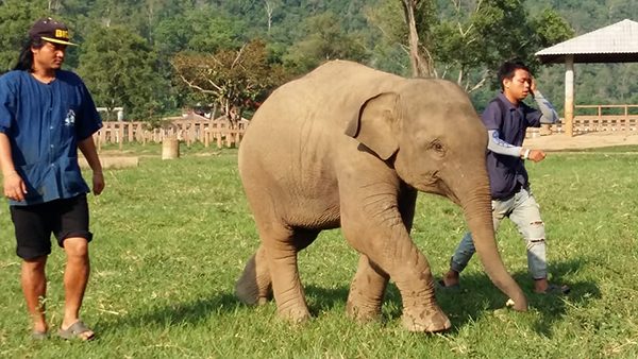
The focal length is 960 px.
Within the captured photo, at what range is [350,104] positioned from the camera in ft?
20.8

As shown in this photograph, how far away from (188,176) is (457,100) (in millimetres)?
15211

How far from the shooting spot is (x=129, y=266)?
31.5 ft

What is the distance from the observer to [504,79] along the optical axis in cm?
801

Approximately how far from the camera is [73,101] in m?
6.28

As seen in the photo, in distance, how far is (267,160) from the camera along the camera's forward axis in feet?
22.8

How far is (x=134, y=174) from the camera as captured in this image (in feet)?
69.0

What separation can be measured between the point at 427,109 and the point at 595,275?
3539 millimetres

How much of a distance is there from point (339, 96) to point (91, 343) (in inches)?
90.6

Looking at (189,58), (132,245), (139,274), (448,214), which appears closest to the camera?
(139,274)

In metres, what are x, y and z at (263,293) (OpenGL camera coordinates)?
(-0.45, -0.92, -7.69)

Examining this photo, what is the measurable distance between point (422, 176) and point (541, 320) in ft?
5.10

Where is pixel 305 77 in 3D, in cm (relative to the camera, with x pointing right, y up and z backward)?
(-10, 76, -707)

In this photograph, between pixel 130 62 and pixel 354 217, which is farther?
pixel 130 62

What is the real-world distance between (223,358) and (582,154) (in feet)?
88.4

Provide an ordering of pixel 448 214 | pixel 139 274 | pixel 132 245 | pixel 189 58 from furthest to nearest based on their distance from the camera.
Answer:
pixel 189 58 → pixel 448 214 → pixel 132 245 → pixel 139 274

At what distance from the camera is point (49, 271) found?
30.6 feet

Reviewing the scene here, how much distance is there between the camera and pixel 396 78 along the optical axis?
6.28m

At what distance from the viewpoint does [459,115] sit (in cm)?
571

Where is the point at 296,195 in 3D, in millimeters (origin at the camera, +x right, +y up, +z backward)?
(-161, -116, -6738)

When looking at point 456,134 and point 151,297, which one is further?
point 151,297

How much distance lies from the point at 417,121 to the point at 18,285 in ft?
14.8
